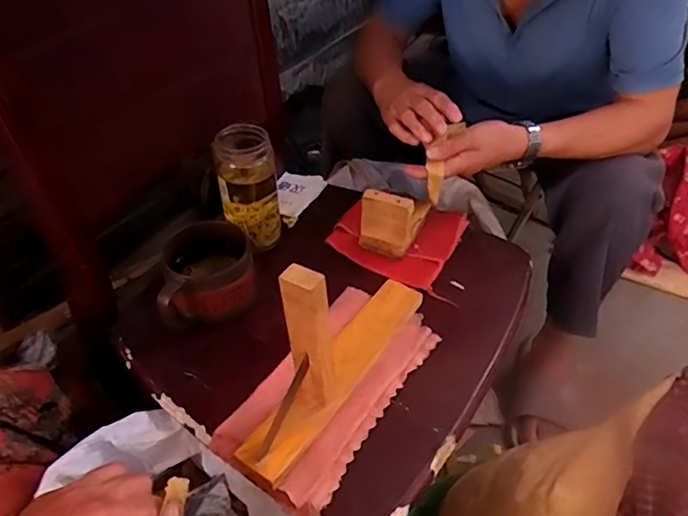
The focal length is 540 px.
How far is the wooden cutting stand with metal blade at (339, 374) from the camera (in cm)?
50.4
